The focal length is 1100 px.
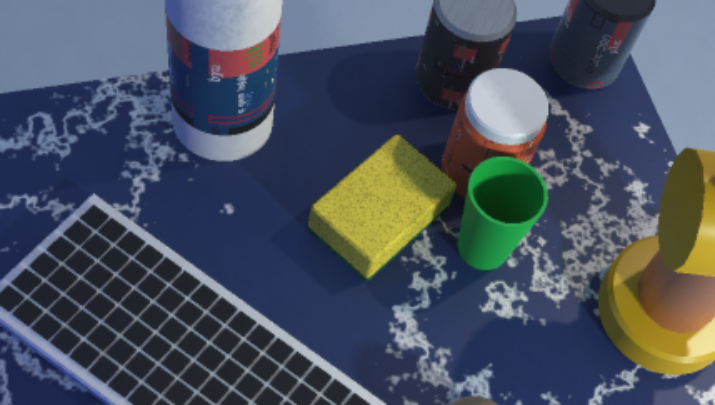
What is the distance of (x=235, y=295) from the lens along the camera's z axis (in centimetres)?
91.8

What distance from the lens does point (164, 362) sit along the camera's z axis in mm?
864

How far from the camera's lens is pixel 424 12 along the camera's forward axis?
207.5 cm

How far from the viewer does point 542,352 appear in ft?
3.026

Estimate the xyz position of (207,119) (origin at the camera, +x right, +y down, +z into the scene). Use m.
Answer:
(-0.123, -0.068, 0.929)

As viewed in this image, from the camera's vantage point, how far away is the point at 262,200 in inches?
38.04

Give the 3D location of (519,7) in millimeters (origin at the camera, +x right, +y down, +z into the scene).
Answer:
(310, -372, 2110)

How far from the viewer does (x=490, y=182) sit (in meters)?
0.924

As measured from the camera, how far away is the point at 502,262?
953mm

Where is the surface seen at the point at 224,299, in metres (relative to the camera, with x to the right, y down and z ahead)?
(-0.107, 0.078, 0.896)

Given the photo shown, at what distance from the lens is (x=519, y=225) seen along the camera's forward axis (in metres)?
0.871

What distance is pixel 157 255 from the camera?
2.984 ft
